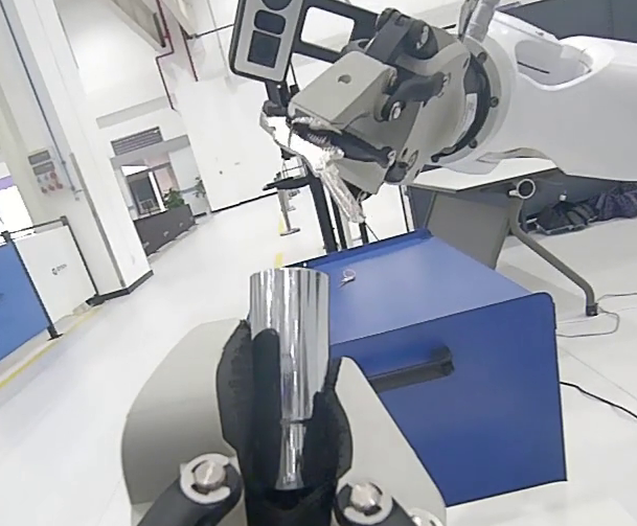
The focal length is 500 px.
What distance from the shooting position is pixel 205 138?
321.12 inches

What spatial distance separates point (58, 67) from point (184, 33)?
325.9 centimetres

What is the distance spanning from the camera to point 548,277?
3.156 metres

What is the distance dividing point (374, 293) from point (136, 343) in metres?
3.675

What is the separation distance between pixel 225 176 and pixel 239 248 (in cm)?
189.5

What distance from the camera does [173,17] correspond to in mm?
8365

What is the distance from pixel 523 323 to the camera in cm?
61.0

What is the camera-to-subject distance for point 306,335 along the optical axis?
0.399ft

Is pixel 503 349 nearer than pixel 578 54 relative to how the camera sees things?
No

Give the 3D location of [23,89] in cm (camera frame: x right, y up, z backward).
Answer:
(-303.2, 178.6, -537.4)

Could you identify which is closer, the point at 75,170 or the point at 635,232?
the point at 635,232

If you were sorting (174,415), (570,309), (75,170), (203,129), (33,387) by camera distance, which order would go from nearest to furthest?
(174,415) < (570,309) < (33,387) < (75,170) < (203,129)

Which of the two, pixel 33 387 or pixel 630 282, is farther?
pixel 33 387

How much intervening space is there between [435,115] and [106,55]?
8.721 meters

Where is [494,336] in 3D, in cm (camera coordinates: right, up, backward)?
(21.3, -8.8, -61.2)

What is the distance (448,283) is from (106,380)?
3195 millimetres

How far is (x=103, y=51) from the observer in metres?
7.825

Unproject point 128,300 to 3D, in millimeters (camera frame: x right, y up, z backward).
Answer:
(-2294, -435, -5982)

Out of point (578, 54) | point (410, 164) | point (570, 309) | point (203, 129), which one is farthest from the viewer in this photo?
point (203, 129)

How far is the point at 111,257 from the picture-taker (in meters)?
6.097

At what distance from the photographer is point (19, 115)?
18.011 feet

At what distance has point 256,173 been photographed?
817.0 cm

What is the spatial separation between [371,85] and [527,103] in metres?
0.165
